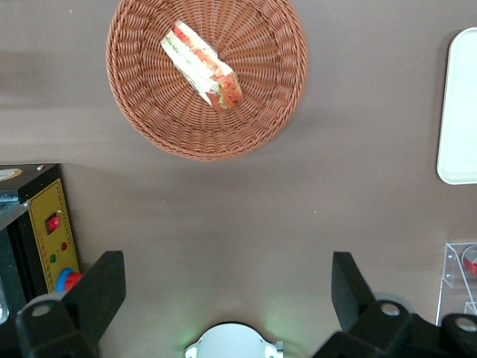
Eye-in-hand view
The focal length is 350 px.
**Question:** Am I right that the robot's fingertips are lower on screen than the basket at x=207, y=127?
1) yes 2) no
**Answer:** 1

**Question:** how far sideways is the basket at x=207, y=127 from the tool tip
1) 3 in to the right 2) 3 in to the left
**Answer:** 2

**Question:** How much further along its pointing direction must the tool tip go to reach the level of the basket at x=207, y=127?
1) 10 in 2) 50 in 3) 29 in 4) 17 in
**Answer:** 4

